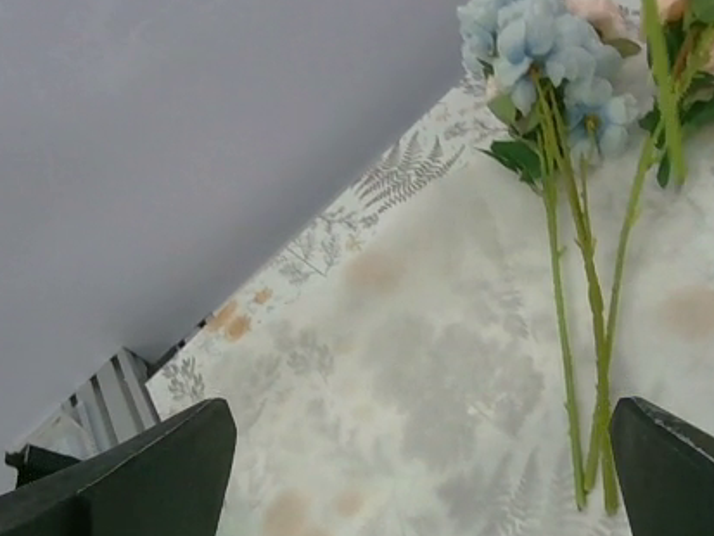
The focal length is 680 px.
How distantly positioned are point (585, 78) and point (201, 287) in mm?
449

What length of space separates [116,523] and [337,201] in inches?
23.39

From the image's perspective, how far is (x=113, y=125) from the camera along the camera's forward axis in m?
0.648

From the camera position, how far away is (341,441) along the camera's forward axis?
0.483m

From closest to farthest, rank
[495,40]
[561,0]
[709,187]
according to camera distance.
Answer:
1. [709,187]
2. [561,0]
3. [495,40]

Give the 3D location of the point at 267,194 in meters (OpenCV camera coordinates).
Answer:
(-0.093, -0.076, 0.738)

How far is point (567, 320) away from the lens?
437mm

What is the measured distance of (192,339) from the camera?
67.7cm

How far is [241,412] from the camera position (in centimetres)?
56.6

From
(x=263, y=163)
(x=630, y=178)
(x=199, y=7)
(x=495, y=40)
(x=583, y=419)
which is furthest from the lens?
(x=263, y=163)

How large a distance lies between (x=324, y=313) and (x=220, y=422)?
44.2 cm

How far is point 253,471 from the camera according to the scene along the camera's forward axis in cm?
51.5

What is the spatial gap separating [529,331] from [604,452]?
0.109 meters

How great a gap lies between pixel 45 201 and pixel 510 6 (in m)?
0.442

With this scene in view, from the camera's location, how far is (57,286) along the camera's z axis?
0.686 meters

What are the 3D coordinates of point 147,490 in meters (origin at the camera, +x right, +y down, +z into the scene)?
(-0.033, 0.035, 0.107)

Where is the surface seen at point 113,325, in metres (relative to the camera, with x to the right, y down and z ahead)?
(-0.252, 0.061, 0.727)

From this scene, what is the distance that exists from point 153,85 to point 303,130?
152 mm

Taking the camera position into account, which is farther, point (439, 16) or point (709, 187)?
point (439, 16)

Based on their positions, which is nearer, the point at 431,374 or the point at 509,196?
the point at 431,374

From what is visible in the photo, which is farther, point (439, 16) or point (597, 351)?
point (439, 16)

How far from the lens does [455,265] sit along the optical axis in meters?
0.530

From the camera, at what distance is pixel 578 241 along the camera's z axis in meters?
0.434
